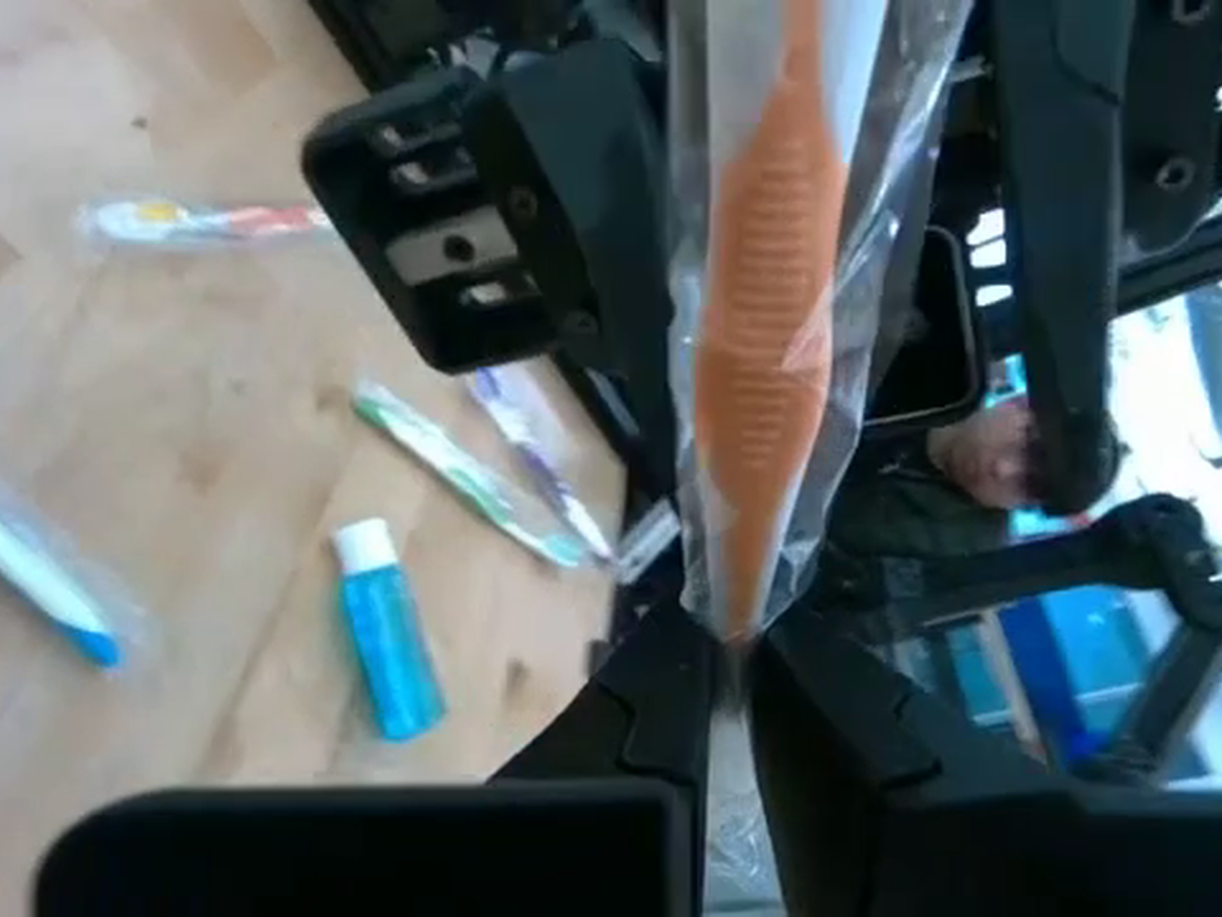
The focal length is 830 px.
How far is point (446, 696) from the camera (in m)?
0.384
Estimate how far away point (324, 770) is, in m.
0.307
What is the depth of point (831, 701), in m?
0.072
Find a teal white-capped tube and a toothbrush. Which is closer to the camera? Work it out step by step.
Teal white-capped tube: at (375, 597), depth ≈ 34.0 cm
Toothbrush: at (31, 571), depth ≈ 23.1 cm
Compare the depths: 23.1 < 34.0
Closer: toothbrush
